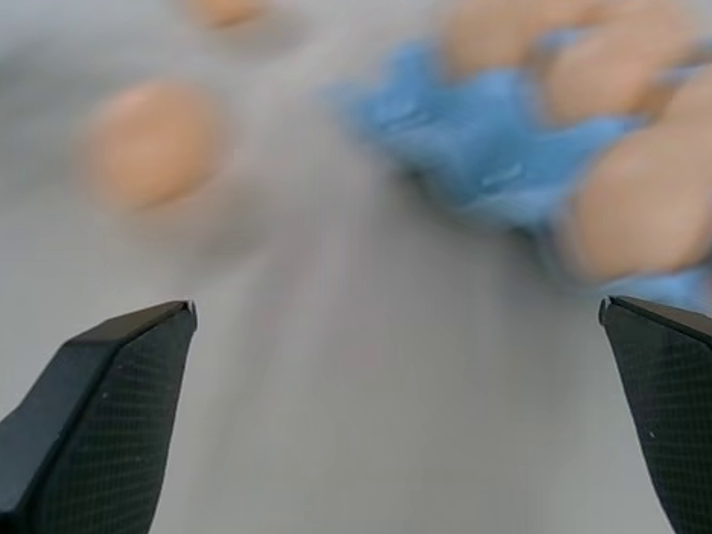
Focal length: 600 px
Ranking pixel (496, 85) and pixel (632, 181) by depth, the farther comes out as pixel (496, 85).
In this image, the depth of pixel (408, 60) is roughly 24 centimetres.
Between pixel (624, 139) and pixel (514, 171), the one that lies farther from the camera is pixel (514, 171).
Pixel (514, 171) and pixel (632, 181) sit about 5 centimetres from each other.
